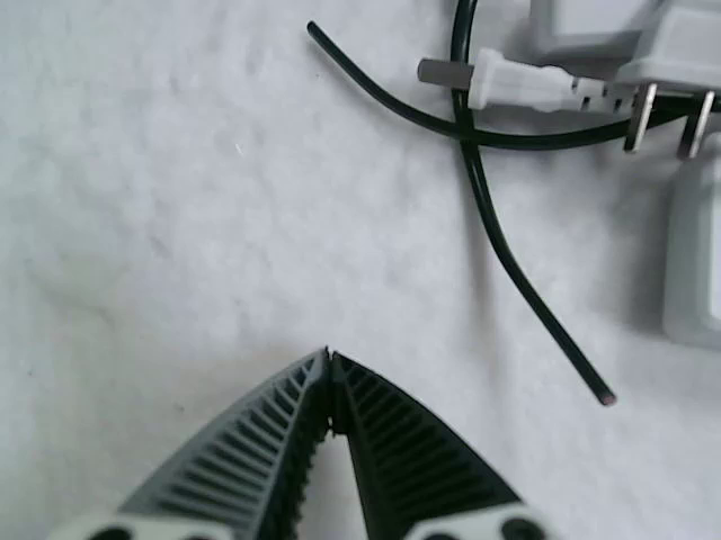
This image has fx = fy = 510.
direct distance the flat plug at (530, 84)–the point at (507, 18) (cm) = 3.8
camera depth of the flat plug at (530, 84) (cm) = 12.5
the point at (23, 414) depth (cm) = 15.4
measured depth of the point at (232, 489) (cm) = 8.4
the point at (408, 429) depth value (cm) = 9.9
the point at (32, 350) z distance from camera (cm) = 15.7
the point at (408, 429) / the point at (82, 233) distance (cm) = 12.3
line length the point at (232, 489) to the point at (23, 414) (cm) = 10.8
